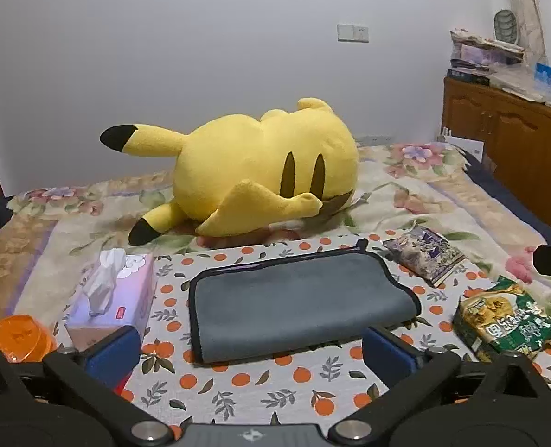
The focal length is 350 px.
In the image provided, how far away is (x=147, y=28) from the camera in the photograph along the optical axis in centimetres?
137.3

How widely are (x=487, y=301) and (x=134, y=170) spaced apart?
1688mm

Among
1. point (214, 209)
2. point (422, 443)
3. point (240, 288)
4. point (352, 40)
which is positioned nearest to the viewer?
point (422, 443)

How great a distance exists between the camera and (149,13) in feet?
4.39

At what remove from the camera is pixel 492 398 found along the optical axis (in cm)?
6.2

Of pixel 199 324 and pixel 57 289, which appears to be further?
pixel 57 289

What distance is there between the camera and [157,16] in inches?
53.31

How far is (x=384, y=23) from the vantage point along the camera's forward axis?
5.153 ft

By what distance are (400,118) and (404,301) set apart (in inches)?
65.79

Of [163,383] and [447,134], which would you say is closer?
[163,383]

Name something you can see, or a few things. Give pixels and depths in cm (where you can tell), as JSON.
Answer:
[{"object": "yellow plush toy", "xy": [265, 174]}, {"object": "green snack bag", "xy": [503, 327], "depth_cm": 36.2}, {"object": "orange-dotted cloth", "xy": [251, 387], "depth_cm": 35.4}, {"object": "pink tissue box", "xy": [116, 294], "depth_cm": 40.8}, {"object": "purple snack bag", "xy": [425, 255], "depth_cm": 53.4}, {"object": "wooden cabinet", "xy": [538, 151], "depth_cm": 117.6}]

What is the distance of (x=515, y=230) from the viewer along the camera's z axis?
2.279 ft

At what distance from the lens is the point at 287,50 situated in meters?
1.57

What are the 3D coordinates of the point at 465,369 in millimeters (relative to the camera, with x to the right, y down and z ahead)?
(59, 43, 87)

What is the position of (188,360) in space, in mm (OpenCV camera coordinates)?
(-106, 167, 391)

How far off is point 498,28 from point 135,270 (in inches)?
93.30

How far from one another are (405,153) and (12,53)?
187.7 centimetres

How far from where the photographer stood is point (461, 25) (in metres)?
1.61
